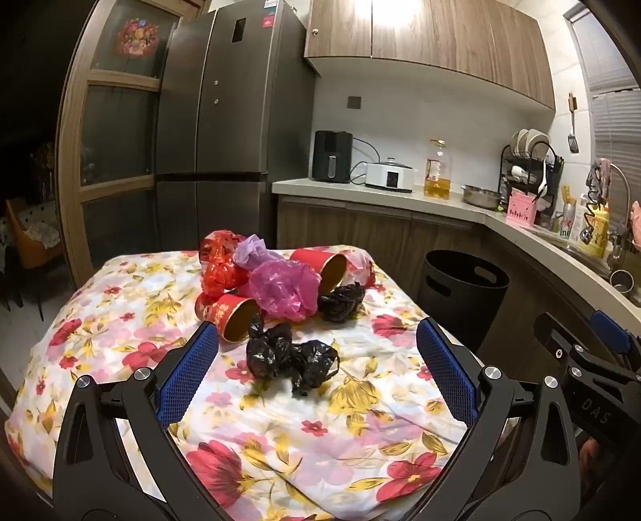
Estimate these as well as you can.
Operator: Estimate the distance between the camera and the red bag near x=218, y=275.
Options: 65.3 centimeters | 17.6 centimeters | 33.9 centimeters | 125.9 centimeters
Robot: 33.9 centimeters
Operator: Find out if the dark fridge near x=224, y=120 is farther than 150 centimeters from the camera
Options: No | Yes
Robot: No
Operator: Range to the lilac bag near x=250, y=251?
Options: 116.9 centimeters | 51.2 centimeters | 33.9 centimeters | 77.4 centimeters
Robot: 33.9 centimeters
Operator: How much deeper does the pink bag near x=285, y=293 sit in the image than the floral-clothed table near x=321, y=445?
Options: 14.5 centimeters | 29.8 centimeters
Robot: 14.5 centimeters
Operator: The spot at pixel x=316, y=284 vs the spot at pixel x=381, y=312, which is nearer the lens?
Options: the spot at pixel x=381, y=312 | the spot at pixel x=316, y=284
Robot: the spot at pixel x=316, y=284
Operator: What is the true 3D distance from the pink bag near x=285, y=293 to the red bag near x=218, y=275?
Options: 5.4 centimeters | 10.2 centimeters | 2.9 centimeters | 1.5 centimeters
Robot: 10.2 centimeters
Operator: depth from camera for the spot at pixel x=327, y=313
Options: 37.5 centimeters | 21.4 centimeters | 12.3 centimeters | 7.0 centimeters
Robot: 37.5 centimeters
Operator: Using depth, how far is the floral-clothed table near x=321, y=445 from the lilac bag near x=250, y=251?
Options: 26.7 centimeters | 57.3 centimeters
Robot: 26.7 centimeters
